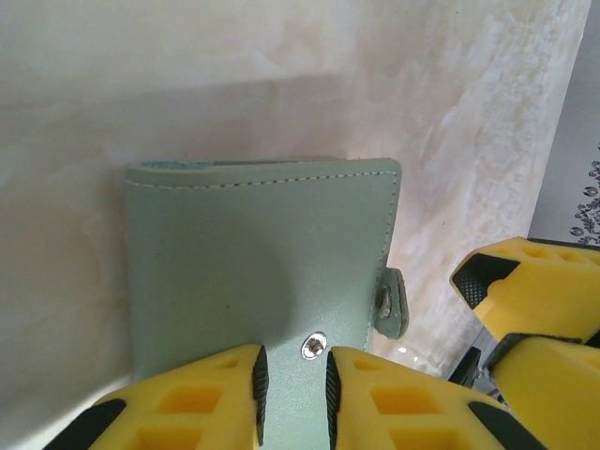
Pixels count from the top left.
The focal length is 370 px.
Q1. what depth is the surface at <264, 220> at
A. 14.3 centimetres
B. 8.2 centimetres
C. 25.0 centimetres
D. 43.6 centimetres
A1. B

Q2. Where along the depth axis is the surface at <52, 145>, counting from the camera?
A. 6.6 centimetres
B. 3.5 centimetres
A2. A

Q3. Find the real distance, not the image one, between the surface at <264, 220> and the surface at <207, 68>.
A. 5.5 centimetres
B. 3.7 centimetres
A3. B

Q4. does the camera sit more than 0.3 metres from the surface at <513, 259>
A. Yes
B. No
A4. B

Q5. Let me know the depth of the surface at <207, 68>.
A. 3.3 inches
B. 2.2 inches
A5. A

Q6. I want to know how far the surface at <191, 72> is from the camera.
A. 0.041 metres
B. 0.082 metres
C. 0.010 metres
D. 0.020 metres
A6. B

